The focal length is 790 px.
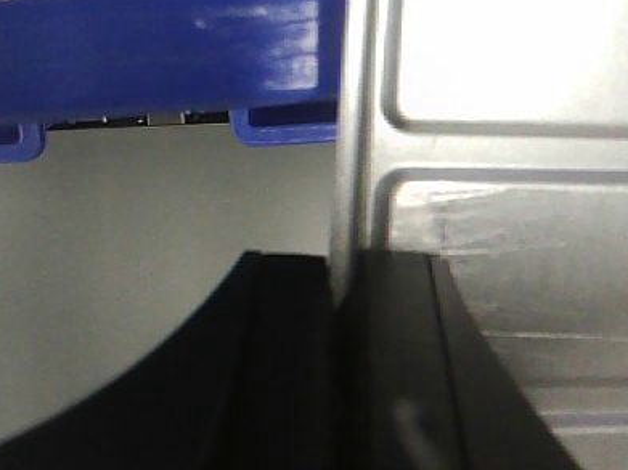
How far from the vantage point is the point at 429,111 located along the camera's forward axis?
0.12 meters

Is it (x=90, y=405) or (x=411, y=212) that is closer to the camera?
(x=90, y=405)

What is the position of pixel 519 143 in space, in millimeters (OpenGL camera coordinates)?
(32, 14, -123)

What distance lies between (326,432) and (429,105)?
2.31 inches

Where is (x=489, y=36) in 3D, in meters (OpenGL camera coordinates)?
(0.027, 0.030, -0.117)

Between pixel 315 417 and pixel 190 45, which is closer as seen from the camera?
pixel 315 417

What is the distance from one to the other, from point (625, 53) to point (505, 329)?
48 mm

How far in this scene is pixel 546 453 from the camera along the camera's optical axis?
0.07 m

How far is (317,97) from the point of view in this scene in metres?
0.13

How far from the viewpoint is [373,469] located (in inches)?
2.91

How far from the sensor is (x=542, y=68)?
11.9 centimetres

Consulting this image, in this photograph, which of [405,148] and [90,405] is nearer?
[90,405]

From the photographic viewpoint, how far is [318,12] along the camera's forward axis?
0.415 feet

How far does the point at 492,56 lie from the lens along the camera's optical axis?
0.12 m

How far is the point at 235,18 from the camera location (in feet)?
0.41

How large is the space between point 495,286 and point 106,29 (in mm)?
76

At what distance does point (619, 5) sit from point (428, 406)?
7.2 cm

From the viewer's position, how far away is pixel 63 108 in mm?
129

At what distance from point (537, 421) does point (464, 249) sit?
0.163ft

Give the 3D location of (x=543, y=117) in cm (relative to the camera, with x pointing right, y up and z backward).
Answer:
(3.6, 1.8, -12.2)
